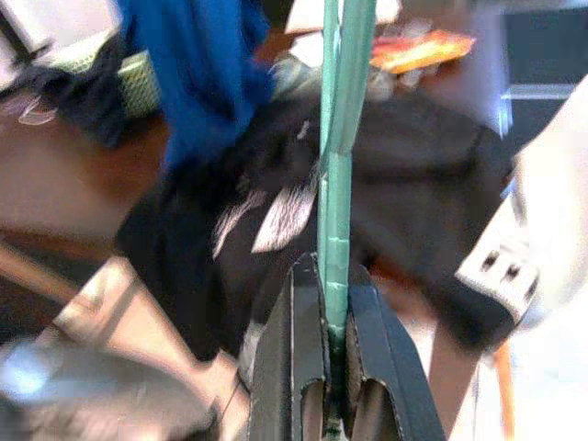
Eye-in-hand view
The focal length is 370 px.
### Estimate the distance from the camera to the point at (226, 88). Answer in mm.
The point at (226, 88) sits about 342 mm away.

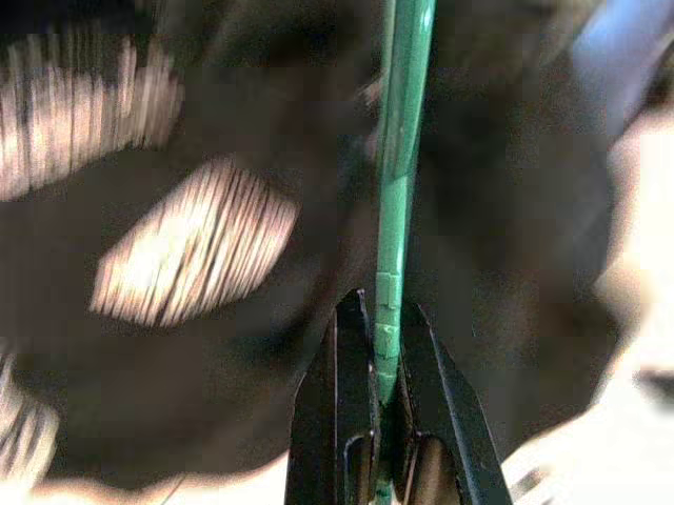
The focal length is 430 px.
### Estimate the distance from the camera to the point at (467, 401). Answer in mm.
The point at (467, 401) sits about 71 mm away.

